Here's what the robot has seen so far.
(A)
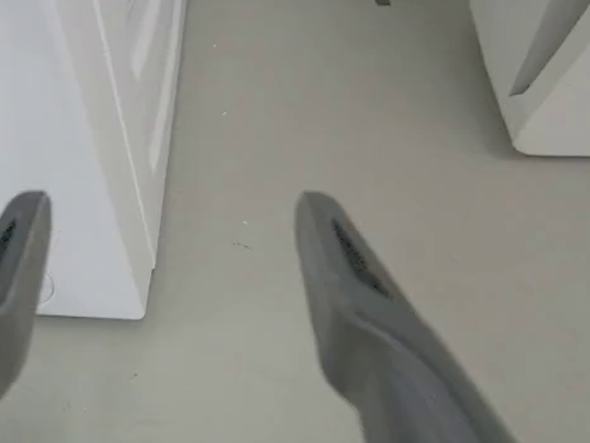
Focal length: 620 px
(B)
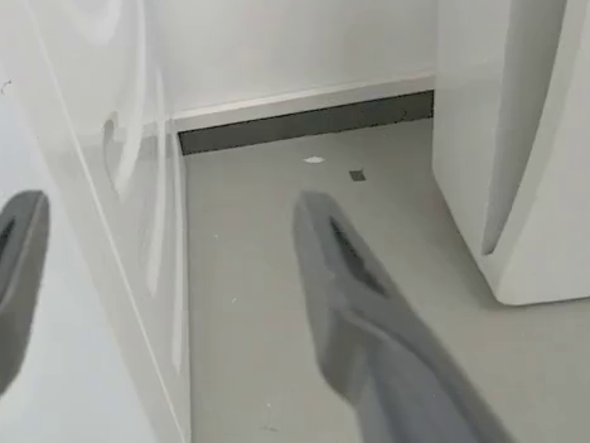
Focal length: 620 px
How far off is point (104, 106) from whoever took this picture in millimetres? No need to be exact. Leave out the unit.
392
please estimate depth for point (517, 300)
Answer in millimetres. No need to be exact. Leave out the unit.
657
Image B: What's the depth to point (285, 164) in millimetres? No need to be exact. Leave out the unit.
876
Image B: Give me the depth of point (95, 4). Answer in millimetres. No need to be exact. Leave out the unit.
415
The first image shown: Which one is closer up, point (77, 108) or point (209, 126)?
point (77, 108)
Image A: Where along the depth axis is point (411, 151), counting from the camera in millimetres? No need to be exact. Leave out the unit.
607
